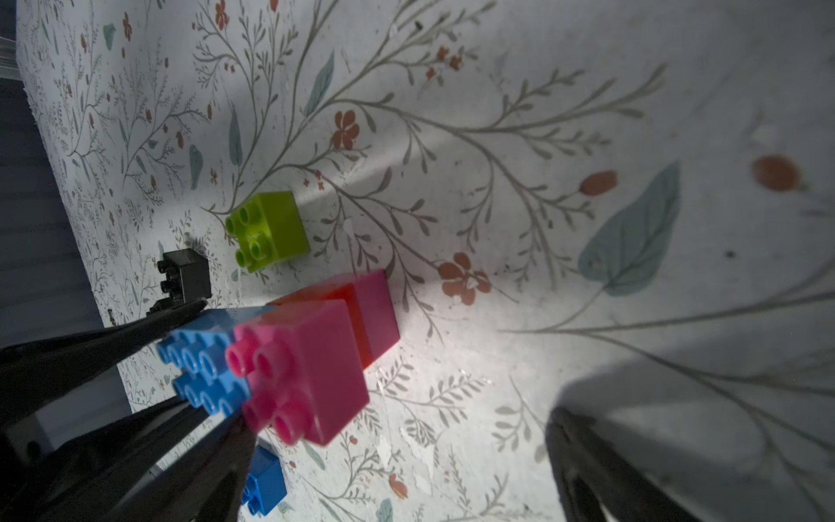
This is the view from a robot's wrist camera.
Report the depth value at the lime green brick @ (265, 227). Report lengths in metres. 0.139 metres
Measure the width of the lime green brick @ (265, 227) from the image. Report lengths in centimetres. 3.4 centimetres
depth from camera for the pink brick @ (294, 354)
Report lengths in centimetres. 7.6 centimetres
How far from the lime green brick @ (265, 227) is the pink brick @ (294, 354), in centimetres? 8.2 centimetres
